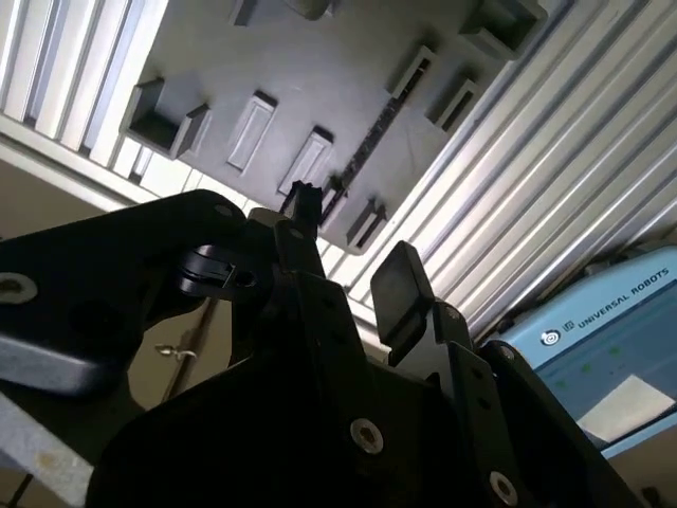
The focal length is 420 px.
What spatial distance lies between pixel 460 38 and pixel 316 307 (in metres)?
0.258

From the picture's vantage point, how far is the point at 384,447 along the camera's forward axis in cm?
6.3

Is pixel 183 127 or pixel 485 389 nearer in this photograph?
pixel 485 389

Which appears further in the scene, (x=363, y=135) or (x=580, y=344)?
(x=580, y=344)

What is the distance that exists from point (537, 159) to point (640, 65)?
8.8 centimetres

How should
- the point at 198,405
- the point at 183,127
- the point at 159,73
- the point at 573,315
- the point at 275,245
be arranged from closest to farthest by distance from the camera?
the point at 198,405, the point at 275,245, the point at 183,127, the point at 159,73, the point at 573,315

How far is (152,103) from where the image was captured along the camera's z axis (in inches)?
11.26

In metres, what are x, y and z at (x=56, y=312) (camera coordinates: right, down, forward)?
(-0.042, 0.009, 0.063)

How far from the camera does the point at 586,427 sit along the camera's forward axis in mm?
427

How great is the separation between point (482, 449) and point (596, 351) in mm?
374

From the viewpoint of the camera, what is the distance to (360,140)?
30.6 centimetres

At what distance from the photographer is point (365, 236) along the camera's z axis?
32.6cm

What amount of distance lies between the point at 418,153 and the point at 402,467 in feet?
0.890

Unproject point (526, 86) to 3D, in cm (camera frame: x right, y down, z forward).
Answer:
(13.5, -11.9, 29.6)

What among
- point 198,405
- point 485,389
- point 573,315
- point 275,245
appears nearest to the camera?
point 198,405

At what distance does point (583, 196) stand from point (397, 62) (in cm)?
18.8

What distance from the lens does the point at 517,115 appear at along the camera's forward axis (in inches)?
12.05

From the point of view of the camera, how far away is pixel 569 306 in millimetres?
346

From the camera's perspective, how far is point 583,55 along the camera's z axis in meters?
0.286

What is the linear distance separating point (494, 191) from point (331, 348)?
0.295 metres

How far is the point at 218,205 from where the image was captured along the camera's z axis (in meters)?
0.105

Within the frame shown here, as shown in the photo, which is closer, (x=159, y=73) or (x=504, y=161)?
(x=159, y=73)

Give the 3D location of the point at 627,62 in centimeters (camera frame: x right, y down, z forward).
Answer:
(20.3, -13.3, 28.9)
